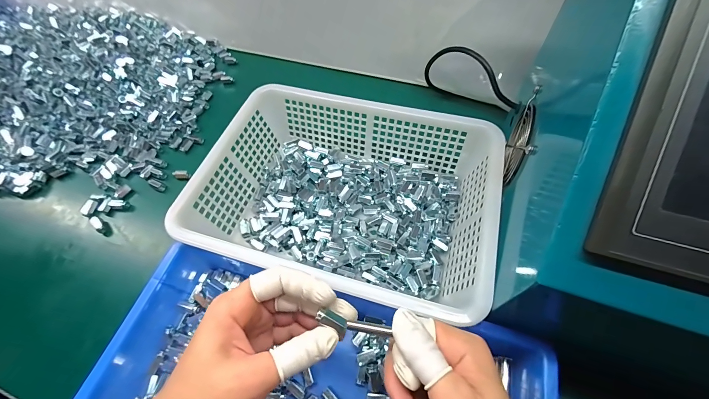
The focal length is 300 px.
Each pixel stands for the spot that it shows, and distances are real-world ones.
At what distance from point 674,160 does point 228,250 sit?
36.4 cm

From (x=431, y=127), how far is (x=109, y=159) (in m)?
0.468

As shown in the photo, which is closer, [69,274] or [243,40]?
[69,274]

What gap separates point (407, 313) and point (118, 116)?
546 millimetres

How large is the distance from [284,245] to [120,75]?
0.450m

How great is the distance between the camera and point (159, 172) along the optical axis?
0.442 metres

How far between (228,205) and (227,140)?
79 mm

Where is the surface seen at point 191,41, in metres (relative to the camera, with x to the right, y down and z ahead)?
(-0.311, -0.301, 0.580)

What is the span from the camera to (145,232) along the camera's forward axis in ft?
1.307

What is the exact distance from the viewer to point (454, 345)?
19.2cm

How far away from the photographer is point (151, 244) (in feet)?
1.290

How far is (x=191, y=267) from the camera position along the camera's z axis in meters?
0.325

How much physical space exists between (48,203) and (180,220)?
28.5 centimetres

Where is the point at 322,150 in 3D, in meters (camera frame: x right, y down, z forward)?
(-0.046, -0.070, 0.435)

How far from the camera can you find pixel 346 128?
41.0cm

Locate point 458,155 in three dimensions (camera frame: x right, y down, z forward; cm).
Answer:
(13.3, -5.6, 38.8)

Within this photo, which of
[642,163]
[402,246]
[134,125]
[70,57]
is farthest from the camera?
[70,57]

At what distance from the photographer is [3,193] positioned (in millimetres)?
439

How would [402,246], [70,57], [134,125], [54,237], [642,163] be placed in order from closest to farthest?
1. [642,163]
2. [402,246]
3. [54,237]
4. [134,125]
5. [70,57]

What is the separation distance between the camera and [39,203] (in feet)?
1.416

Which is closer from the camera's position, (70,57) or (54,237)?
(54,237)

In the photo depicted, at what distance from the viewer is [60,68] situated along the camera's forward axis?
525 mm

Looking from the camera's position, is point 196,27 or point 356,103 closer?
point 356,103
